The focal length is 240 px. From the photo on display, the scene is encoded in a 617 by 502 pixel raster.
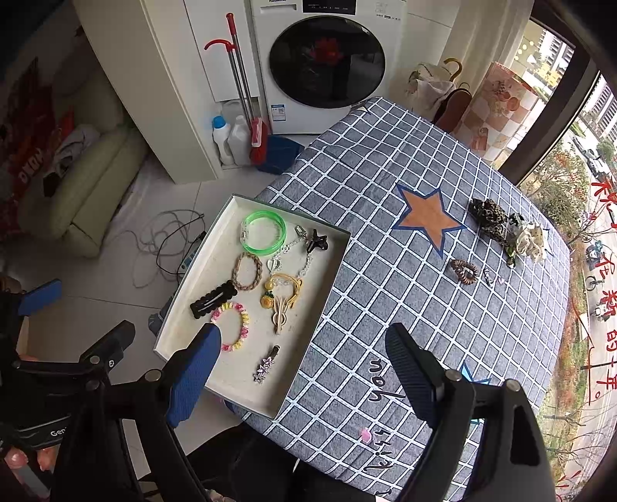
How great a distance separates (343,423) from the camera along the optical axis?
11.31 inches

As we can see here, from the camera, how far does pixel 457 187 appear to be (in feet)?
1.377

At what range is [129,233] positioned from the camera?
1047mm

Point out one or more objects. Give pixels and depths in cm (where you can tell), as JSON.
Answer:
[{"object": "tray", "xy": [246, 401], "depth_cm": 29.7}, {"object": "blue-grey grid cloth", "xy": [385, 193], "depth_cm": 41.3}, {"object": "cream scrunchie", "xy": [533, 237]}, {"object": "leopard-print scrunchie", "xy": [489, 219], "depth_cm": 35.5}]

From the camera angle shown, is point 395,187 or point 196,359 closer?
point 196,359

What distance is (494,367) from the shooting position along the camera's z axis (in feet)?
0.964

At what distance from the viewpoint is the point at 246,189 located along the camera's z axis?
43.68 inches

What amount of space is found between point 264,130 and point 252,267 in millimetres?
950

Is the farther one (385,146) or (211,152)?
(211,152)

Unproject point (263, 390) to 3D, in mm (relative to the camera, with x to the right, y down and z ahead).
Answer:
(-56, 183, 305)

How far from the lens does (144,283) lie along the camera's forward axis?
0.955m

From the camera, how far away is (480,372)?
0.295m

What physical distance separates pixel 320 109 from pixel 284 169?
36.8cm

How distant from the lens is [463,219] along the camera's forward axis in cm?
39.2

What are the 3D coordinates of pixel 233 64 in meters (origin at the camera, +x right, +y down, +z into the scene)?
(-0.253, -0.740, 0.623)

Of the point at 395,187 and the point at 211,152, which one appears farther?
the point at 211,152

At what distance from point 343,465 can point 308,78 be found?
1258 mm

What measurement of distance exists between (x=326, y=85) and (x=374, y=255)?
922 mm
